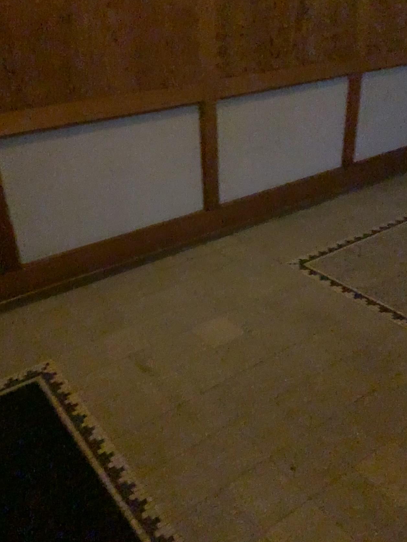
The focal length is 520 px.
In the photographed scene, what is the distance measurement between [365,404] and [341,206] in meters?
2.03

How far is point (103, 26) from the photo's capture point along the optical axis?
243 centimetres

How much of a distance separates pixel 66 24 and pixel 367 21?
82.7 inches

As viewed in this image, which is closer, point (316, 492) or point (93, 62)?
point (316, 492)

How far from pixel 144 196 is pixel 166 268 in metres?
0.44

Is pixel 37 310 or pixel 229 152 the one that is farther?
pixel 229 152

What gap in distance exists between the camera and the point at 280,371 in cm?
221

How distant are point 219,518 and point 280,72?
2.55 metres

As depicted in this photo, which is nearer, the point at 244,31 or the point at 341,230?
the point at 244,31

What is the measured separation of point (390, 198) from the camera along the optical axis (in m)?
3.81

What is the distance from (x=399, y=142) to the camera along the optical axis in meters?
4.19

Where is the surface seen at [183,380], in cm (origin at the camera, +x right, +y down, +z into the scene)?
(-8, 46, 218)

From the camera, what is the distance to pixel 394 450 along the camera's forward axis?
1816 millimetres

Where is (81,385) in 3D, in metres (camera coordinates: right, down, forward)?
(-0.51, 0.48, 2.18)

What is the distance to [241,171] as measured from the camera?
332 cm

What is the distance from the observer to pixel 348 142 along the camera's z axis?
12.5 ft

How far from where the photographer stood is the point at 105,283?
2.91 metres

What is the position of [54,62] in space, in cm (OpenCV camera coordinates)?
(-69, -96, 237)

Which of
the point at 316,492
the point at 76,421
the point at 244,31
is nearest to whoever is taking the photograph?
the point at 316,492

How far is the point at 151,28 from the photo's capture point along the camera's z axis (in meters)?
2.57

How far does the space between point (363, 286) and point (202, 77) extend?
4.75 feet

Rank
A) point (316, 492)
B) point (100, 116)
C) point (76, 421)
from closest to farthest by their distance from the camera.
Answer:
1. point (316, 492)
2. point (76, 421)
3. point (100, 116)

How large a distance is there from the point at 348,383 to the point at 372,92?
2485 mm
